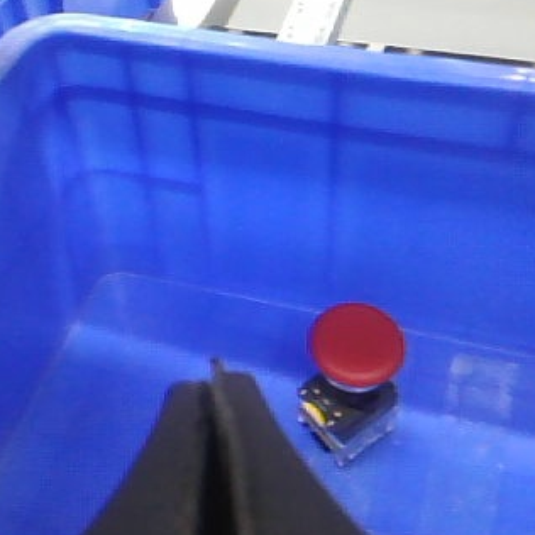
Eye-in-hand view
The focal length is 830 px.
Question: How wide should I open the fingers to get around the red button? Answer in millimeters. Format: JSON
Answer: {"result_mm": 35}

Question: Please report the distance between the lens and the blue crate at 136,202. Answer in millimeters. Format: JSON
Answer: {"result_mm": 398}

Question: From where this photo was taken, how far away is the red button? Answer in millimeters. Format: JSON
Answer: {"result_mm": 317}

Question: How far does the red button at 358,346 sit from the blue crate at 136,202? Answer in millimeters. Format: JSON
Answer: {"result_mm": 135}

